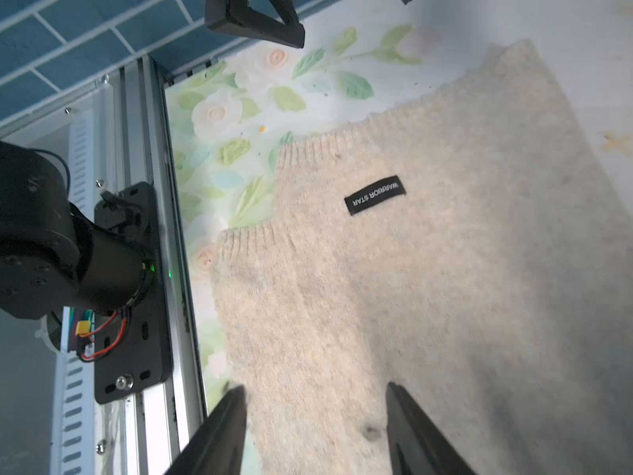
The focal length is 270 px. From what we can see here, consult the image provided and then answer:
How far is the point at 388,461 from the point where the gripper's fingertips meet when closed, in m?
0.13

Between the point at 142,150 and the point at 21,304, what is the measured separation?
201 mm

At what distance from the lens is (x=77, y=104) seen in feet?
1.22

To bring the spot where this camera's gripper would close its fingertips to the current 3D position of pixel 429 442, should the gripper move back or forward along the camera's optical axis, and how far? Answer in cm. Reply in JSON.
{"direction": "back", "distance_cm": 2.8}

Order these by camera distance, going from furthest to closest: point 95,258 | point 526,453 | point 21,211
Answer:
point 95,258 > point 526,453 > point 21,211

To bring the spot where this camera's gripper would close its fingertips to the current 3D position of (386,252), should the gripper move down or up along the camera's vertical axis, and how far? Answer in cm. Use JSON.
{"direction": "up", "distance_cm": 4.1}

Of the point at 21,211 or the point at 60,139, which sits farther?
the point at 60,139

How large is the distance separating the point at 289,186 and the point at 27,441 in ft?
1.07

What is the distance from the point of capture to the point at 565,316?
0.601 ft

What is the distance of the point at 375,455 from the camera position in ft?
0.58

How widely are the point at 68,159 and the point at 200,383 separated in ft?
1.10

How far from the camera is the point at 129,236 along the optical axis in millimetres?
263

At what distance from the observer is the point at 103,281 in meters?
0.21

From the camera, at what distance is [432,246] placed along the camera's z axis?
0.21 m

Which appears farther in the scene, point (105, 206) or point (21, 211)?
point (105, 206)

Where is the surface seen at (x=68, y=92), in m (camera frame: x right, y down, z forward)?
(-0.358, -0.194, 0.374)

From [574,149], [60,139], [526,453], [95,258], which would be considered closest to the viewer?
[526,453]

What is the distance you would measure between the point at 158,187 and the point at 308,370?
242 mm

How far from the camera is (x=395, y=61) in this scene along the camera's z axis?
0.29 meters

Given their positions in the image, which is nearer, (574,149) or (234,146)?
(574,149)

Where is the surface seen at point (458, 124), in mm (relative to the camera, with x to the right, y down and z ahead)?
(127, -95, 247)

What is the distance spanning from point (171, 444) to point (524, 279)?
0.29 meters

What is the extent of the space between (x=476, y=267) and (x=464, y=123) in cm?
12.5

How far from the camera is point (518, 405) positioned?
0.17 metres

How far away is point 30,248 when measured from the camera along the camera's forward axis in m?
0.15

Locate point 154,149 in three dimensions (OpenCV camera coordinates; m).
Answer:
(-0.193, -0.097, 0.313)

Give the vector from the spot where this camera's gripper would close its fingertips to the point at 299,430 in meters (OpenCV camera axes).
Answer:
(-0.009, 0.079, 0.097)
